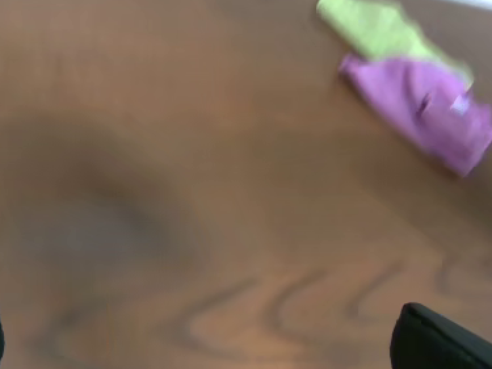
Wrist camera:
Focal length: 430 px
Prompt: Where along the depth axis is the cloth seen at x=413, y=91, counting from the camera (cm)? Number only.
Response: 60.4

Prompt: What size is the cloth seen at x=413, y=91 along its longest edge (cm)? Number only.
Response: 20.0

